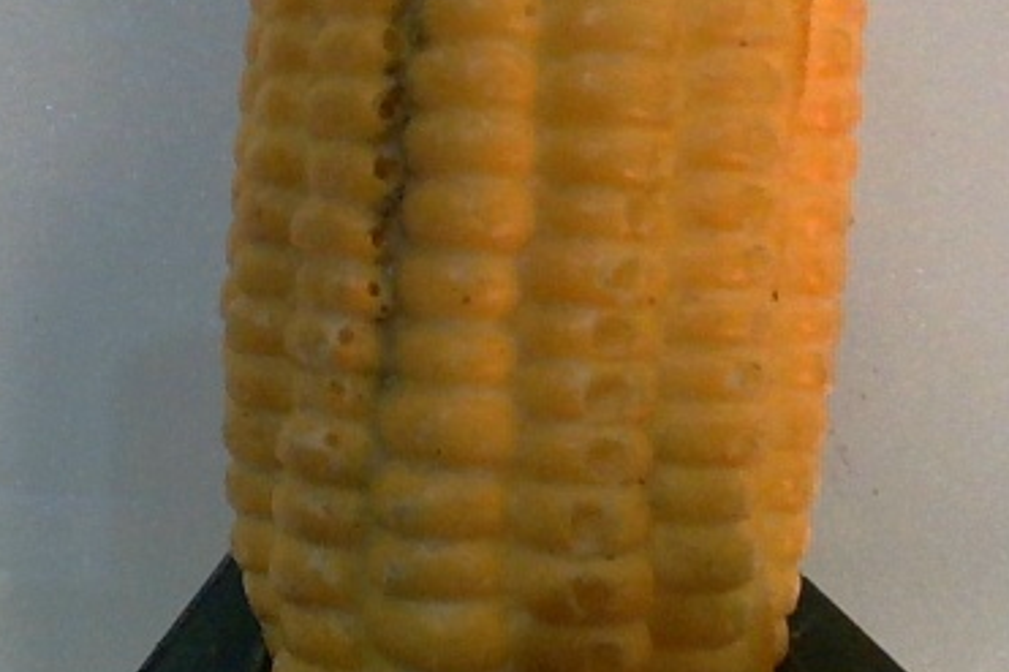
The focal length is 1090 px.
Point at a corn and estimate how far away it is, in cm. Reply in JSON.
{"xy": [553, 63], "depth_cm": 6.3}
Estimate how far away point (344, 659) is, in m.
0.067
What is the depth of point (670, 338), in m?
0.064
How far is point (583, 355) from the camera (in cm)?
6.3
